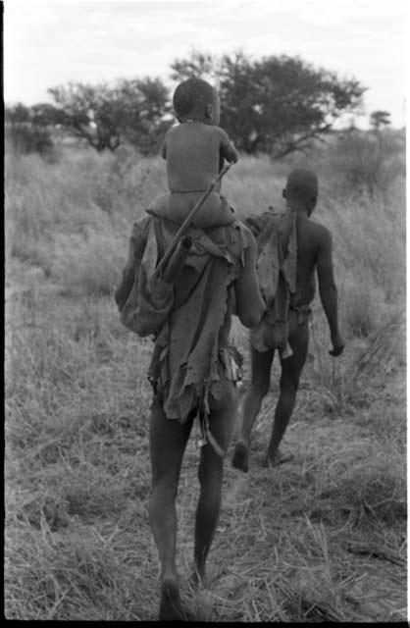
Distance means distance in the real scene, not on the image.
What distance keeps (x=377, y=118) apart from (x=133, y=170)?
3.61 metres

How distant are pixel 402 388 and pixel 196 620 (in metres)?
2.87

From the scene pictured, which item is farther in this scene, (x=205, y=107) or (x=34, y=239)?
(x=34, y=239)

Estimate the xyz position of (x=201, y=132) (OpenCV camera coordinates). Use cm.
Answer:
(-1, -53, 245)

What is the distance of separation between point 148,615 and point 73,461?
143 cm

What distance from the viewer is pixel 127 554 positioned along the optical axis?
127 inches

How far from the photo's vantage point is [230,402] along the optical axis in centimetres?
262

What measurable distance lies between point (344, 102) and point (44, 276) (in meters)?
9.78

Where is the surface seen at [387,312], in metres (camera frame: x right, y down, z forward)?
(1.35, -0.01, 6.14)

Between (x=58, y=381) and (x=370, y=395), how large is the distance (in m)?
1.86

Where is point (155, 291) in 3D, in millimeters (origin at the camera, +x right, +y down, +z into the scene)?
(-146, -65, 2459)

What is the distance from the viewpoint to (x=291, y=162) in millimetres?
15641

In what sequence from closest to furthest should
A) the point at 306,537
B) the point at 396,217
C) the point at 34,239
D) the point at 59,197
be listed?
the point at 306,537, the point at 396,217, the point at 34,239, the point at 59,197

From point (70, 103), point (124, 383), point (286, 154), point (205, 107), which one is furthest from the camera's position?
point (70, 103)

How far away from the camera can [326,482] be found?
3.79 metres

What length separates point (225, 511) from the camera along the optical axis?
365 cm

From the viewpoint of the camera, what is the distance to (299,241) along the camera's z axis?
3.58 meters

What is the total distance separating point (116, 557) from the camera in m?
3.10

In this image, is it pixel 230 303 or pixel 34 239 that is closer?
pixel 230 303

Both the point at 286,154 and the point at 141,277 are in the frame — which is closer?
the point at 141,277

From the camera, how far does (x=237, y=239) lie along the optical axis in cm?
250

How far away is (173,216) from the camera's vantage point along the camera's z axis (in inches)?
97.1

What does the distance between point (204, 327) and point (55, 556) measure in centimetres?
119
